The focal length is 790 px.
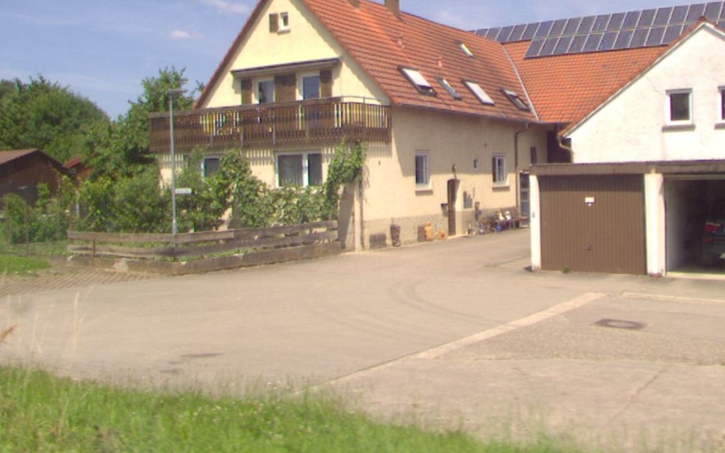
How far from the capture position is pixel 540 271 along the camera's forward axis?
1904 centimetres

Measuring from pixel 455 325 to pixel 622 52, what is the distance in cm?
3004

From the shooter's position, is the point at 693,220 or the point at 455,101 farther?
the point at 455,101

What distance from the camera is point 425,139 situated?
2816 centimetres

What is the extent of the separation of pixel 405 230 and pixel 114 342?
56.1 ft

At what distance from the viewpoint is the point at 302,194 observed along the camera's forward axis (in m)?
24.8

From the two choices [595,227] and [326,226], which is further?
[326,226]

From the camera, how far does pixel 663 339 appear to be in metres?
11.1

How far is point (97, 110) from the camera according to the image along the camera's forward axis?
236ft

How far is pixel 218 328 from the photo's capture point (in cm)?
1185

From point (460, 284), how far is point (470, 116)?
14941 millimetres

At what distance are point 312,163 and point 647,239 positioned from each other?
477 inches

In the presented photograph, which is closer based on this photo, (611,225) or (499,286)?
(499,286)

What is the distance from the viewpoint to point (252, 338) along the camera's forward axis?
11.1 metres

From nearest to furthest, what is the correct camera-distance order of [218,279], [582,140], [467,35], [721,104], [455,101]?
[218,279] < [721,104] < [582,140] < [455,101] < [467,35]

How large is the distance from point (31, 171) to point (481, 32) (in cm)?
3164

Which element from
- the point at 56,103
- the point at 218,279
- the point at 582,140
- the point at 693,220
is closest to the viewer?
the point at 218,279

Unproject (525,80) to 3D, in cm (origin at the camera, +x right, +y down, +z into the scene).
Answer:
(828, -713, 3954)

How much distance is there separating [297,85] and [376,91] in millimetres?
3352

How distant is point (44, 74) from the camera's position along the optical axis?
72255 millimetres

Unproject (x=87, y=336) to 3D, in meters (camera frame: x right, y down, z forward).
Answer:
(-3.74, 1.44, 11.24)

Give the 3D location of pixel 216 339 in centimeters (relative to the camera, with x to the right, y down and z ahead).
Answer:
(-195, 146, 1099)

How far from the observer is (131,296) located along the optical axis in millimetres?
15207
